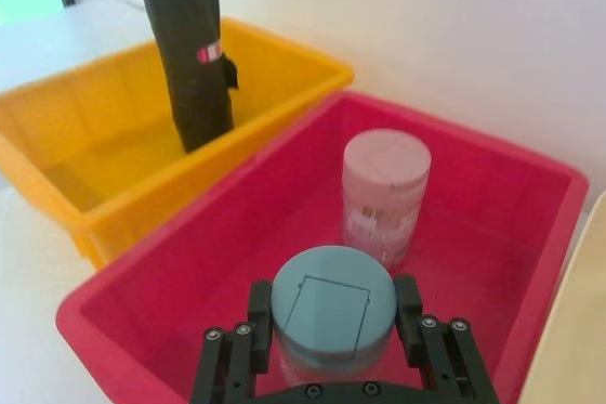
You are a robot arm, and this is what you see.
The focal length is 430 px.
Q1. What's the actual width across the blue-capped jar, in inches?
A1. Approximately 1.9 inches.

Q2. Identify the one closer to the camera: the blue-capped jar or the red bin.
A2. Should be the blue-capped jar.

